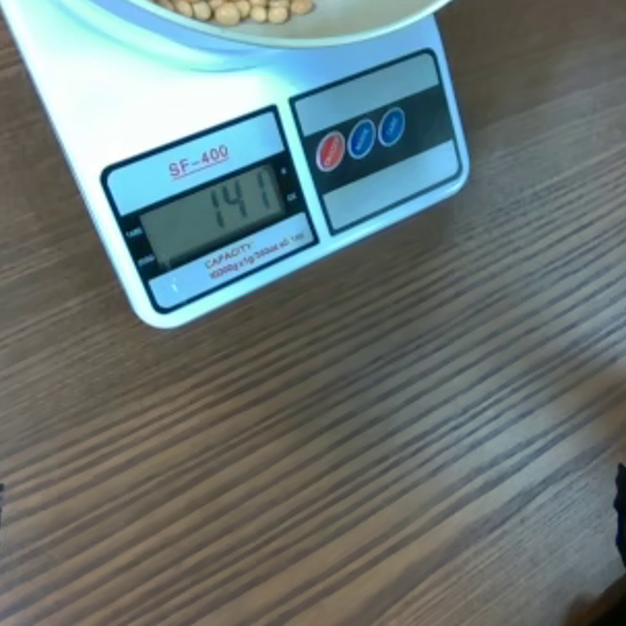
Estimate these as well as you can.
Must the display go left or right to be in the horizontal centre of the picture?
(A) left
(B) right
Answer: (B) right
I'm curious, is the display narrower than 0.91 centimetres?
(A) No
(B) Yes
Answer: (A) No
